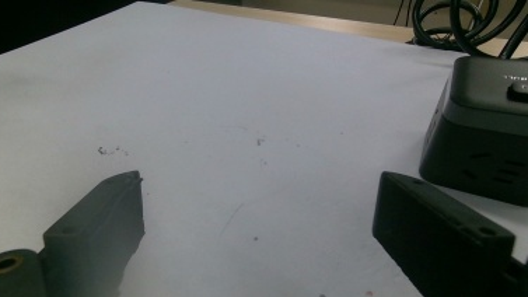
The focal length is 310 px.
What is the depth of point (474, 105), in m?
0.149
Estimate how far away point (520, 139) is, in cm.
14.6
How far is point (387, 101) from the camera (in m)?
0.255
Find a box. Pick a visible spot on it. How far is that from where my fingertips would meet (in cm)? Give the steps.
Where the fingertips would meet: at (254, 191), depth ≈ 11.2 cm
Box: at (488, 140), depth ≈ 15.3 cm
Ahead = object depth − fingertip depth = 15.3 − 11.2 = 4.1 cm
Right of the fingertips ≈ 12.2 cm
Down from the fingertips ≈ -2.3 cm
Total distance = √(ahead² + right² + down²) = √(4.1² + 12.2² + (-2.3)²) = 13.1 cm
